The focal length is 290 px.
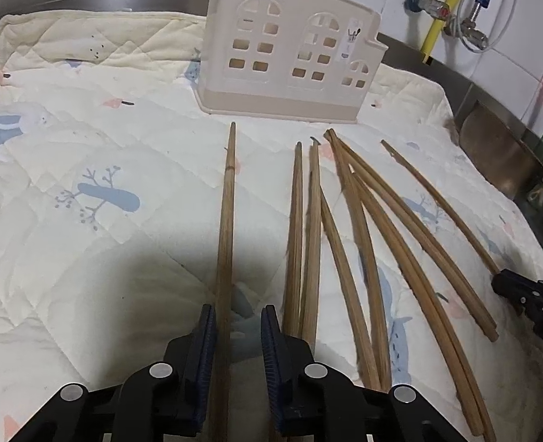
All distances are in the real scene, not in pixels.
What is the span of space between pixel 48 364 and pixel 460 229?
33.3 centimetres

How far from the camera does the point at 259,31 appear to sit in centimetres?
21.8

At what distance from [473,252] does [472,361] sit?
4.63 inches

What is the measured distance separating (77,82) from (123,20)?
0.282 ft

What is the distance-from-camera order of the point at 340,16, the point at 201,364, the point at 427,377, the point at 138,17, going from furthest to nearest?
the point at 138,17 > the point at 340,16 > the point at 427,377 > the point at 201,364

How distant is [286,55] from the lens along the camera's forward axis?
24.3 cm

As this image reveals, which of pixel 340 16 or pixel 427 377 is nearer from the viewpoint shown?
pixel 427 377

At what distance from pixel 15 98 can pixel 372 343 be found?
39.1 cm

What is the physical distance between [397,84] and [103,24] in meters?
0.44

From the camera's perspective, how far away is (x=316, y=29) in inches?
8.97

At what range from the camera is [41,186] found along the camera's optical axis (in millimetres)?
154

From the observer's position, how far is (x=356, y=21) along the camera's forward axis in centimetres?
23.0

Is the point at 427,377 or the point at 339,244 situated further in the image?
the point at 339,244

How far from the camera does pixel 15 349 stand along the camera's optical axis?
0.285 feet

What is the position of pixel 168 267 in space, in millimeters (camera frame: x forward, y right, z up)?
(145, -53, -24)

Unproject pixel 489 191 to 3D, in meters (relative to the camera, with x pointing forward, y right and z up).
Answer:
(0.354, 0.333, 0.050)

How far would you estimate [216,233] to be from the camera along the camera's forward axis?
170 millimetres

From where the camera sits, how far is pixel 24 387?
78 millimetres

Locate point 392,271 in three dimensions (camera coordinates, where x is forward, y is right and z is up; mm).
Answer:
(185, 83, -33)

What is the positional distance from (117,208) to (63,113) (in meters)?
0.15

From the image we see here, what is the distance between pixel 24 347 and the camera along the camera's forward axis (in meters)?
0.09

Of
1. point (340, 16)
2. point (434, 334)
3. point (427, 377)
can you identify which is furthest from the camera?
point (340, 16)
